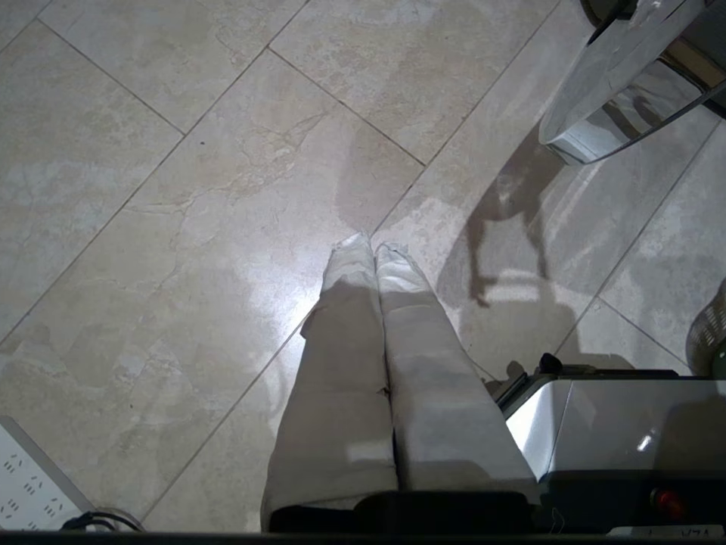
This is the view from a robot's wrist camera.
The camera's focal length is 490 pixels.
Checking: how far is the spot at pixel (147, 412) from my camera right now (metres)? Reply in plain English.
The range from the camera to the spot at pixel (147, 412) is 0.736 metres.
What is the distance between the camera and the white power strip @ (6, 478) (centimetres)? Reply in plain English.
The white power strip @ (6, 478) lies at roughly 69.4 centimetres from the camera.
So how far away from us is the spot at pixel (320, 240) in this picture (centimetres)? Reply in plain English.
Relative to the camera, the spot at pixel (320, 240) sits at a depth of 78.5 centimetres.
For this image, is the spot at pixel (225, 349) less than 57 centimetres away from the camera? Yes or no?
no
